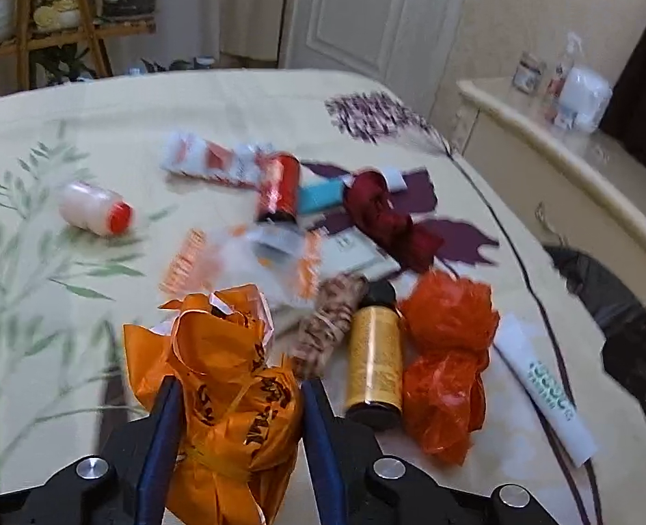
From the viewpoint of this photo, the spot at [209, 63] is 1881 millimeters away.
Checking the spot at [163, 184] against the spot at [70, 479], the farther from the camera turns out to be the spot at [163, 184].
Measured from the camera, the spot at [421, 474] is 75 millimeters away.
